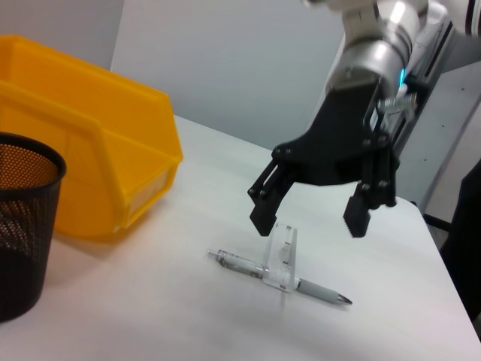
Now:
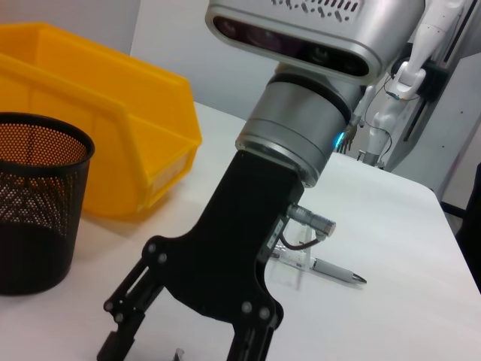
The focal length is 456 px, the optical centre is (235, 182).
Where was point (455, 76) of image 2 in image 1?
[436, 90]
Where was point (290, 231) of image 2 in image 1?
[273, 251]
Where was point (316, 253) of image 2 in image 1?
[300, 273]
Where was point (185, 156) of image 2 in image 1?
[165, 173]
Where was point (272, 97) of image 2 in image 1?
moved
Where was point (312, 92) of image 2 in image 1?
moved
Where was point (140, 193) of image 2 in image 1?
[116, 213]
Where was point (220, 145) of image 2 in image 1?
[203, 161]
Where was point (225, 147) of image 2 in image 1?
[207, 164]
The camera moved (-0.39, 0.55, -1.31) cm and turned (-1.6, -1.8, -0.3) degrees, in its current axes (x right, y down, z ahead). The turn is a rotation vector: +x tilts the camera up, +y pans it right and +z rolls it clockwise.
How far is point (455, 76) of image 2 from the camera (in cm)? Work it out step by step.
In image 1: (436, 90)
Lens distortion: small
Without the rotation = (436, 90) rotated by (1.6, 1.8, 0.3) degrees = (455, 76)
Parallax in x = 455 − 455 = 0 px, too small to triangulate
Depth ≈ 185.5 cm
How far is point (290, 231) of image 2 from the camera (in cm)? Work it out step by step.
In image 1: (273, 251)
Lens distortion: small
Without the rotation = (273, 251) rotated by (1.6, 1.8, 0.3) degrees = (287, 238)
Parallax in y = 238 − 231 = 7 px, too small to triangulate
Depth ≈ 51.2 cm
